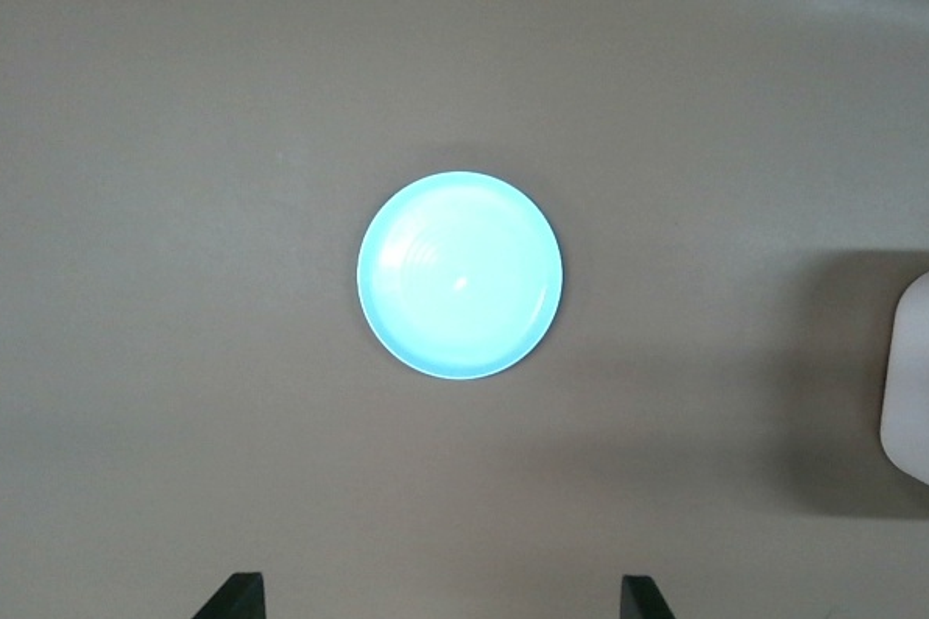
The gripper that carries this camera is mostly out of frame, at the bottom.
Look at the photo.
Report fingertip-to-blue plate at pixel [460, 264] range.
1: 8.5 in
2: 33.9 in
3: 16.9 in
3
